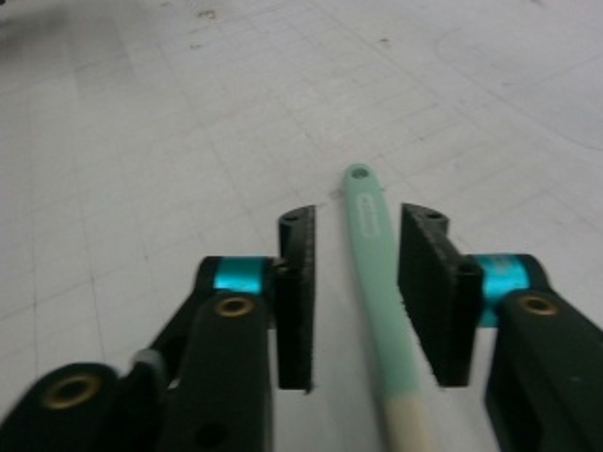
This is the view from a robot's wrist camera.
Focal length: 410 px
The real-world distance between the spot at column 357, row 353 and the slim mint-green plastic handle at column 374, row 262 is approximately 3.6 centimeters.
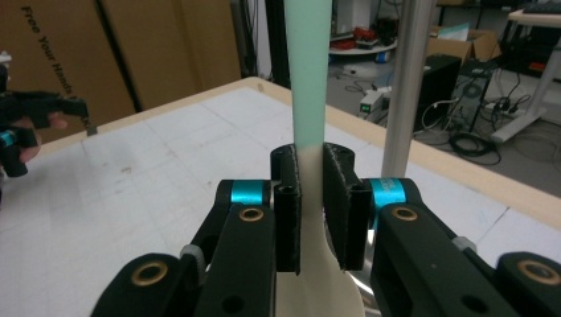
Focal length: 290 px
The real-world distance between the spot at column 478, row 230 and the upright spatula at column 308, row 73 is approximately 31.6 centimeters.
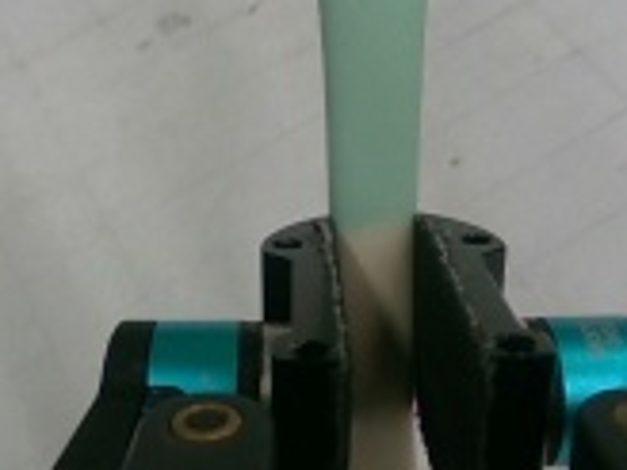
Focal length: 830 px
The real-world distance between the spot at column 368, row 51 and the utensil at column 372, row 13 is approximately 0.4 centimeters.
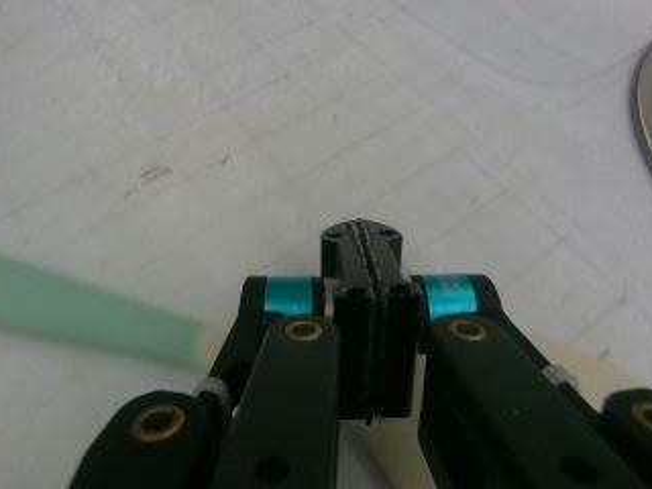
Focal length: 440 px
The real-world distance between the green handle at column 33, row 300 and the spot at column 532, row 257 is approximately 12.9 centimeters.
